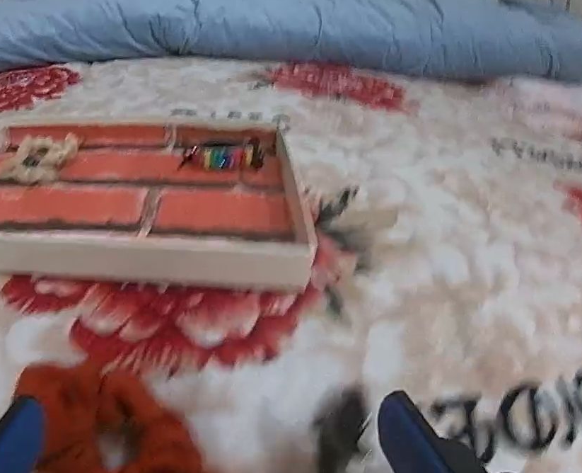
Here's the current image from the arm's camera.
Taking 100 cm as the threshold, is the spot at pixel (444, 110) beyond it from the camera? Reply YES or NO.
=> NO
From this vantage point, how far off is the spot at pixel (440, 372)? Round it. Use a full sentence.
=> Looking through the camera, the spot at pixel (440, 372) is about 26 cm away.
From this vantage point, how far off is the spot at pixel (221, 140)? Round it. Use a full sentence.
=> Seen from the camera, the spot at pixel (221, 140) lies at a depth of 47 cm.
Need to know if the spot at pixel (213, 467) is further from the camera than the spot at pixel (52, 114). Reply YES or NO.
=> NO
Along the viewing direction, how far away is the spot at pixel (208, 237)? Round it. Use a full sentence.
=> Along the camera's viewing axis, the spot at pixel (208, 237) is 33 cm out.
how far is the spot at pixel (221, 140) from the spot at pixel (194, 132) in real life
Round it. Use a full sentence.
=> Measured point to point, the spot at pixel (194, 132) and the spot at pixel (221, 140) are 3 cm apart.
